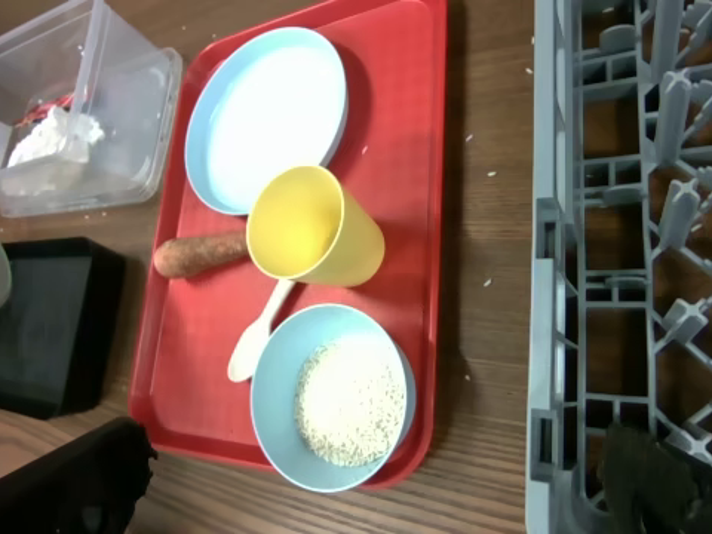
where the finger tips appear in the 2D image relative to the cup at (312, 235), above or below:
Below.
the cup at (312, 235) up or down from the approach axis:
Down.
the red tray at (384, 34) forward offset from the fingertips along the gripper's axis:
392mm.
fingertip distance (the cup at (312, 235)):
270mm.
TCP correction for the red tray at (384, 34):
9mm right and 81mm up.
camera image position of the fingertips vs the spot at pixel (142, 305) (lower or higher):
Lower.
